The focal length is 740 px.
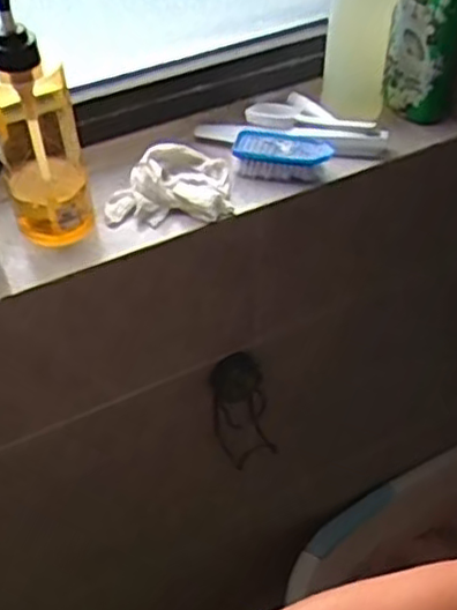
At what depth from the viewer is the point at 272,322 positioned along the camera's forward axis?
88.0 centimetres

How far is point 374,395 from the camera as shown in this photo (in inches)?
45.95

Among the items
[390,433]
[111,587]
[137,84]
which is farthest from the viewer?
[390,433]

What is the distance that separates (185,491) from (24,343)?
43.9cm

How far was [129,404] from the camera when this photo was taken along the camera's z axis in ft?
2.663

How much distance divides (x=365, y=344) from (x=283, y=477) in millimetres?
296

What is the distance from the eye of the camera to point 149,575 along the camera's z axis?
114.1 centimetres

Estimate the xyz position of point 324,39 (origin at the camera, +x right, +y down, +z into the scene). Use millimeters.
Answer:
(100, -272, 810)

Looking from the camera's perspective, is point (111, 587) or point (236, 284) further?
point (111, 587)

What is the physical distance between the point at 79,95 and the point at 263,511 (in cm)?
76.0

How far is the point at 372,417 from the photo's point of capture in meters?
1.218

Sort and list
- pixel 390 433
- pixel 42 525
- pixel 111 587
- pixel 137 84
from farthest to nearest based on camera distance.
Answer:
1. pixel 390 433
2. pixel 111 587
3. pixel 42 525
4. pixel 137 84

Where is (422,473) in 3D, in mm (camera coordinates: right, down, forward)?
(372, 322, 1388)

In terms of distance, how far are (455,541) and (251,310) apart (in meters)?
0.873

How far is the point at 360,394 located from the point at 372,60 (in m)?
0.519

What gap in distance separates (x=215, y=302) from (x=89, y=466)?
260 mm

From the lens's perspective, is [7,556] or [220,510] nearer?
[7,556]

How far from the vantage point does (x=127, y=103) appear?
749mm

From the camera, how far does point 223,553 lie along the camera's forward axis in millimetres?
1232

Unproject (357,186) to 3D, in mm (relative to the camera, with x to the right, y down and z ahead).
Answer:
(129, -116, 761)

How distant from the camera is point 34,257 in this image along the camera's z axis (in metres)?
0.681

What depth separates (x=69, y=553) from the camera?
3.217 feet
